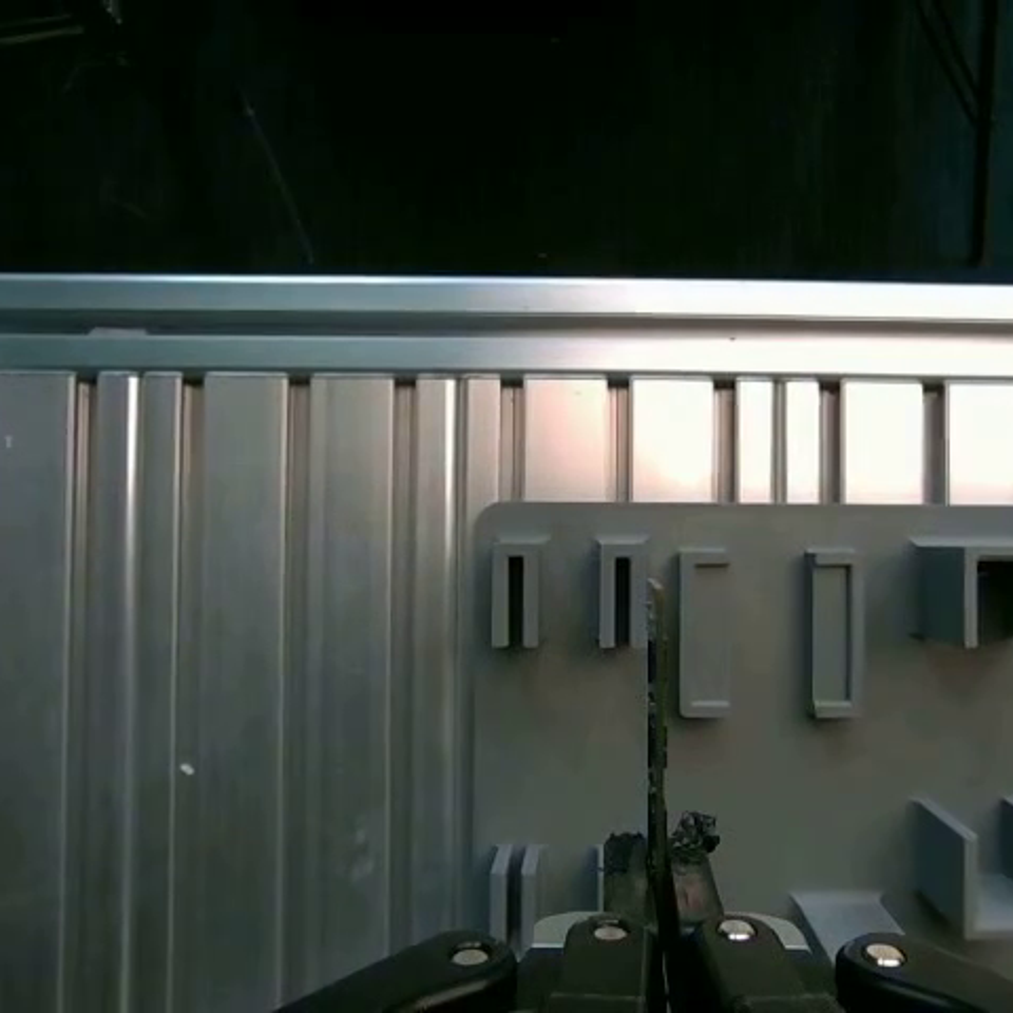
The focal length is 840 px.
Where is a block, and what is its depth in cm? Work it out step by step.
Location: (705, 703)
Edges: (703, 547), (703, 718)
Apparent size = 718 − 547 = 171 px
Actual size ≈ 6.0 cm
Distance = focal length × actual size / apparent size = 840 × 6.0 / 171 = 29.5 cm
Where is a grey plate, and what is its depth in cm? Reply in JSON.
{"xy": [771, 784], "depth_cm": 30.2}
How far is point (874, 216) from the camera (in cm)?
113.2
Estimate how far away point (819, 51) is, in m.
1.140
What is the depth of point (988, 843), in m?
0.301
